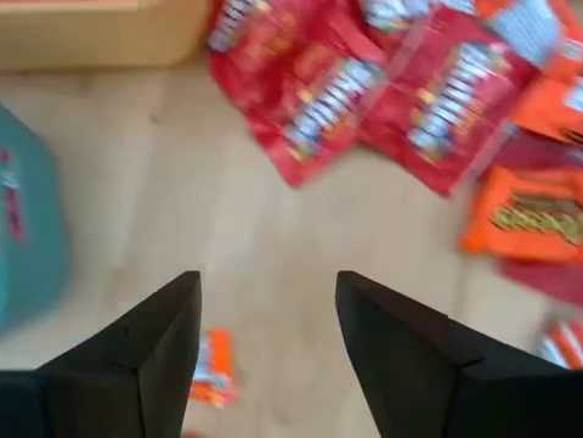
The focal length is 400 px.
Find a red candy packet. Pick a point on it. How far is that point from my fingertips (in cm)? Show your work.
Where the fingertips would meet: at (274, 292), depth ≈ 11.0 cm
Red candy packet: at (435, 123), depth ≈ 20.5 cm
Ahead = object depth - fingertip depth = 20.5 - 11.0 = 9.5 cm
Right of the fingertips ≈ 9.4 cm
Down from the fingertips ≈ -7.2 cm
Total distance = √(ahead² + right² + down²) = √(9.5² + 9.4² + (-7.2)²) = 15.2 cm
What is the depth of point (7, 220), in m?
0.169
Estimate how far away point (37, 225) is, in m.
0.198
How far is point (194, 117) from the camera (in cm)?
23.9
